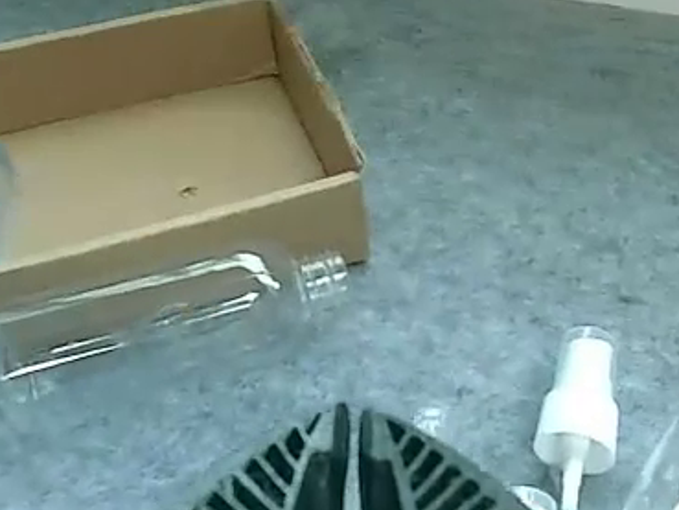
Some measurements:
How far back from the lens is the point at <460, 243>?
Looks like 12.3 in.
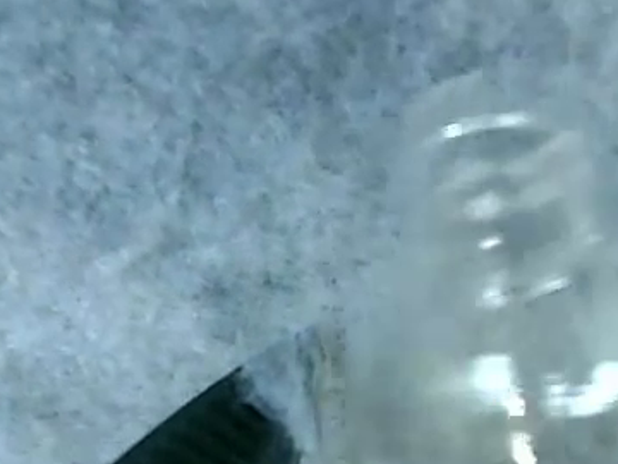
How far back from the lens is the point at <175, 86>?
Looks like 3.9 in.
